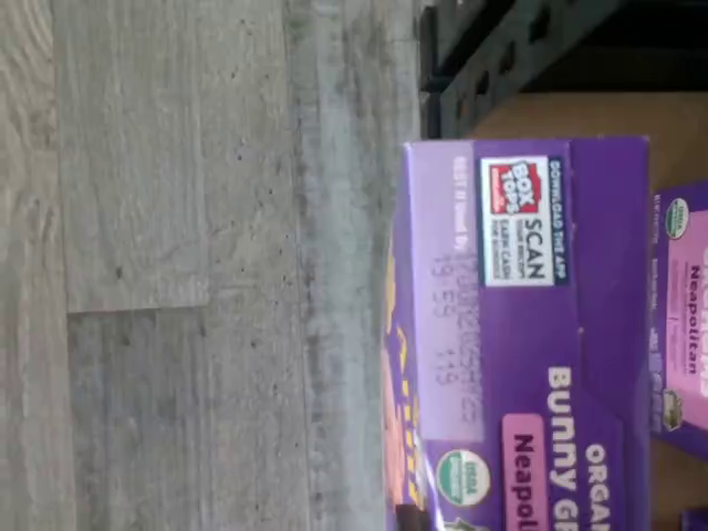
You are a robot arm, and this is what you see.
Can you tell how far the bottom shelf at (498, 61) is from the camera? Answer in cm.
28.8
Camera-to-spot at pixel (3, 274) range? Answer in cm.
40.7
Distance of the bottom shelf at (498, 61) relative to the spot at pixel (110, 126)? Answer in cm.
24.9
